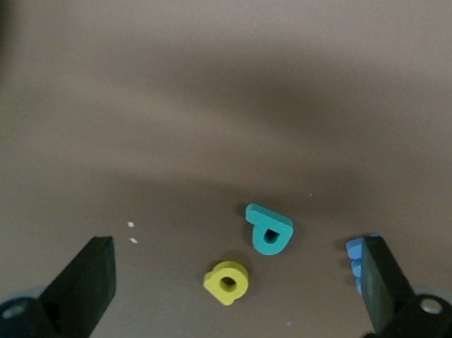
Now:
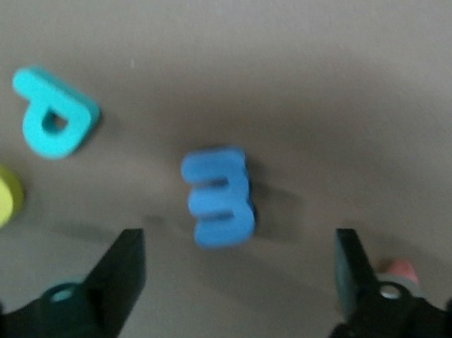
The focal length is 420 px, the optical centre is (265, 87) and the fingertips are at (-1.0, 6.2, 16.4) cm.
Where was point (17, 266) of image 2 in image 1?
[250, 318]
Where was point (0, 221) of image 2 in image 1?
[240, 293]
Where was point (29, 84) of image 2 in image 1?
[255, 217]
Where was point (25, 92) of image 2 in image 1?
[252, 221]
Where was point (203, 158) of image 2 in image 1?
[359, 242]
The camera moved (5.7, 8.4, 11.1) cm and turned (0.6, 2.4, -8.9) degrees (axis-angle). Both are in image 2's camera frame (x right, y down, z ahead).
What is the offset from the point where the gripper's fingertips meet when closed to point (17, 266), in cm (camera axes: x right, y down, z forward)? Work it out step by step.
Same point in image 1: (250, 318)
Lens distortion: small
With the camera's turn undone = (250, 318) rotated by (-0.6, -2.4, 8.9) degrees = (196, 318)
Shift in x = 196 - 17 = 179 px
Pixels from centre = 196 - 265 = -69 px
Depth = (focal length * move right - pixels from centre * move ahead) / shift = (420 * 5.7 - (-69) * 11.1) / 179 = (2394 - (-765.9)) / 179 = 3159.9 / 179 = 17.7 cm
Right of the camera: about -10.6 cm
Down from the camera: about 7.7 cm
Offset = (right, down, depth) - fingertips = (-10.6, 7.7, 17.7) - (-1.0, 6.2, 16.4) = (-9.6, 1.5, 1.3) cm
Between the fingers? no
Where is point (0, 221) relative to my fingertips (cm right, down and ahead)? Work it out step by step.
Same point in image 1: (240, 293)
Lens distortion: small
With the camera's turn undone = (240, 293) rotated by (-0.6, -2.4, 8.9) degrees = (190, 292)
Shift in x = 190 - 0 = 190 px
Pixels from centre = 190 - 265 = -75 px
Depth = (focal length * move right - pixels from centre * move ahead) / shift = (420 * 5.7 - (-75) * 11.1) / 190 = (2394 - (-832.5)) / 190 = 3226.5 / 190 = 17.0 cm
Right of the camera: about -10.9 cm
Down from the camera: about 5.5 cm
Offset = (right, down, depth) - fingertips = (-10.9, 5.5, 17.0) - (-1.0, 6.2, 16.4) = (-9.9, -0.7, 0.6) cm
Between the fingers? no
